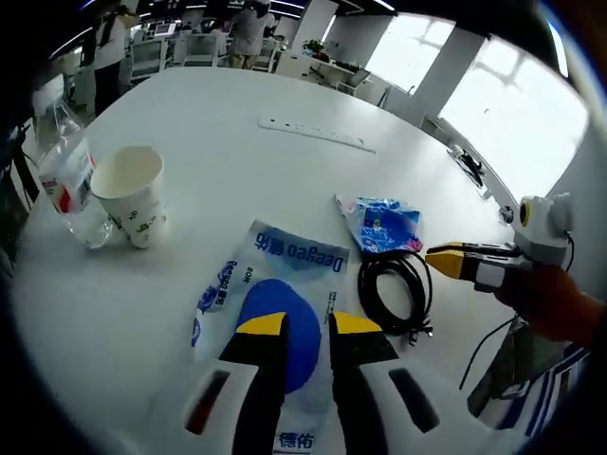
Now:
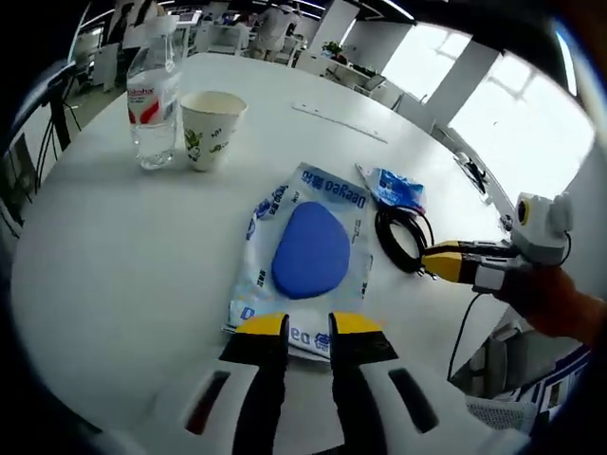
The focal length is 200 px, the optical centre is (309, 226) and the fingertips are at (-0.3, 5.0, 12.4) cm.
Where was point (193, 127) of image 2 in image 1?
[110, 211]
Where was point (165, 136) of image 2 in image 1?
[95, 212]
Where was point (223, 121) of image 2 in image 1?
[136, 200]
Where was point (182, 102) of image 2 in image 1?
[92, 182]
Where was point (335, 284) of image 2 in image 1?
[301, 381]
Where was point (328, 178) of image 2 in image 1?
[290, 241]
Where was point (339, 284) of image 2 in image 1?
[307, 378]
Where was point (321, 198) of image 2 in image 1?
[283, 268]
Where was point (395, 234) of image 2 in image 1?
[382, 295]
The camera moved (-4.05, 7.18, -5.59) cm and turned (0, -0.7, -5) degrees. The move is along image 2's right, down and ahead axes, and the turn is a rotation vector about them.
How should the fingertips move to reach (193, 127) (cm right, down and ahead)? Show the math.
In image 1: (110, 211)
Lens distortion: too large to triangulate
Depth by eye ≈ 15.5 cm
Right of the camera ≈ -11.3 cm
Down from the camera ≈ -9.7 cm
From the fingertips = (right, down, depth) − fingertips = (-11.3, -9.7, 15.5) − (-0.3, 5.0, 12.4) = (-11.0, -14.7, 3.1) cm
Between the fingers? no
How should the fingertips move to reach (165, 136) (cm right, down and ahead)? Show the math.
In image 1: (95, 212)
Lens distortion: too large to triangulate
Depth by eye ≈ 15.8 cm
Right of the camera ≈ -15.5 cm
Down from the camera ≈ -9.7 cm
From the fingertips = (right, down, depth) − fingertips = (-15.5, -9.7, 15.8) − (-0.3, 5.0, 12.4) = (-15.2, -14.7, 3.4) cm
Between the fingers? no
